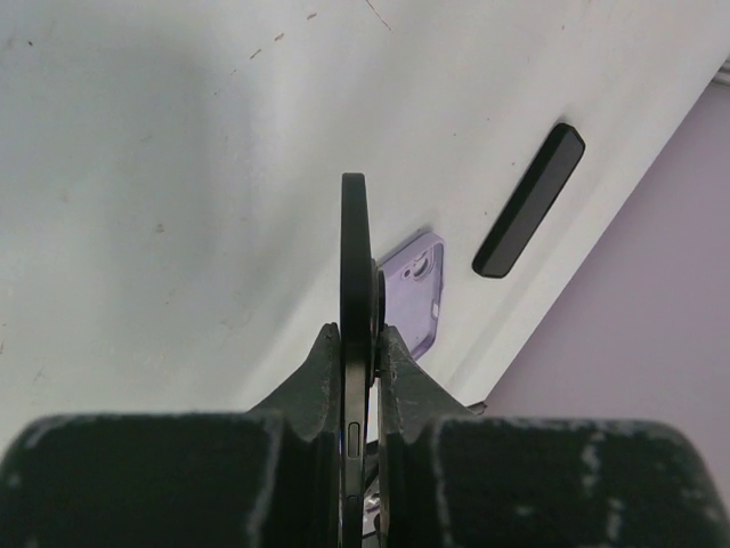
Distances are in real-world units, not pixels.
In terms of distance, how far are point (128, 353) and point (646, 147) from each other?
70.4 centimetres

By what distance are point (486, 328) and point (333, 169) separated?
1.350 ft

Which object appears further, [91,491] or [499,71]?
[499,71]

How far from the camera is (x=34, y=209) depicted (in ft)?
0.442

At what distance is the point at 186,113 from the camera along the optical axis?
0.496 feet

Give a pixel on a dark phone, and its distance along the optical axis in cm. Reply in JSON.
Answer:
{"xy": [356, 263], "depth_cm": 11.1}

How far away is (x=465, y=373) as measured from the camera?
2.063 feet

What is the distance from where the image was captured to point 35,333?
0.514ft

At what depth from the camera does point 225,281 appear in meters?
0.207

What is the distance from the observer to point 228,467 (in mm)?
32

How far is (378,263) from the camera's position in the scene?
0.293 meters

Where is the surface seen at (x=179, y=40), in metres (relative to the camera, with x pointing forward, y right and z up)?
(0.137, -0.057, 0.071)

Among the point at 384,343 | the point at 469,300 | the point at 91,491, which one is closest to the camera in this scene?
the point at 91,491

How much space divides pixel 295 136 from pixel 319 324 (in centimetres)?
13.2

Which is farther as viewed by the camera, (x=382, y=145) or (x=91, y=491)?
(x=382, y=145)

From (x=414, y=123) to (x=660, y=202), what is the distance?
71.9 centimetres

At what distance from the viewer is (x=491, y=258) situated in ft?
1.333

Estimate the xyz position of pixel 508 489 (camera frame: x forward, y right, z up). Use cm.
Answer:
(3.1, 1.0, -1.5)

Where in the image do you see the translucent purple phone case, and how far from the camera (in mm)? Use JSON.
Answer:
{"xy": [416, 299], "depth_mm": 361}
